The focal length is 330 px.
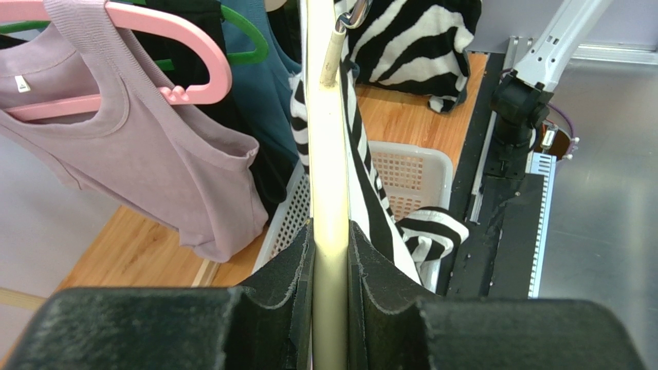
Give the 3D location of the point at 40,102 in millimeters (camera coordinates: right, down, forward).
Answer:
(-306, -90, 345)

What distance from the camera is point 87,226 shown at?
2.403 ft

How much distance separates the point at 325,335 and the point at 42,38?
347 mm

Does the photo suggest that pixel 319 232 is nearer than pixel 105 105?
Yes

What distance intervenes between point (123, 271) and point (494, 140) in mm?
804

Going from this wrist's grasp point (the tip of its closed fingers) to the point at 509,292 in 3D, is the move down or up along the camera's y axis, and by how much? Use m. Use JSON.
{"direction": "down", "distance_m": 0.145}

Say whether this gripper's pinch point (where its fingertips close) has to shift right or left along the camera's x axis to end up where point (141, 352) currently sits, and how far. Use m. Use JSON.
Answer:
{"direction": "left", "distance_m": 0.017}

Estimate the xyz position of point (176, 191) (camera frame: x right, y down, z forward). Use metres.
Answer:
(-0.215, 0.004, 0.452)

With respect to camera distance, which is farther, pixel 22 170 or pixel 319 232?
pixel 22 170

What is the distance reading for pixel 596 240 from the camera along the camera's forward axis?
53.3 cm

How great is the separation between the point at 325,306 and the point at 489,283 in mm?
506

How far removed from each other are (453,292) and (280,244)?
0.294 meters

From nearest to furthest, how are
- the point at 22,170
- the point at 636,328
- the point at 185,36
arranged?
the point at 185,36 < the point at 636,328 < the point at 22,170

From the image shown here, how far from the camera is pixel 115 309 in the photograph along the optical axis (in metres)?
0.032

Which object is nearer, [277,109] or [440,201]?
[277,109]

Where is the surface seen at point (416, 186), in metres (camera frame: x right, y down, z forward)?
(0.155, -0.004, 0.626)

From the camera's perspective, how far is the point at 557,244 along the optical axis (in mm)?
542

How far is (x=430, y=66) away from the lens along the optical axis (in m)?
0.681

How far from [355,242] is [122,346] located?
3.39 inches

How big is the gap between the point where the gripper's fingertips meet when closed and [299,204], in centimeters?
45.7

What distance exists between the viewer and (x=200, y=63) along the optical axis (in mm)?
329

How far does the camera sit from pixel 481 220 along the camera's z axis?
1.944ft

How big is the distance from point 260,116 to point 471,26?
475mm

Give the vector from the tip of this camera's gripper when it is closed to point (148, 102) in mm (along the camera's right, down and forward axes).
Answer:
(-163, -95, 143)

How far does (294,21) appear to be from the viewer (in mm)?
442

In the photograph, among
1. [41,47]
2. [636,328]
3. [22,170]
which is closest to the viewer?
[41,47]

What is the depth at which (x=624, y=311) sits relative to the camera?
47.7 centimetres
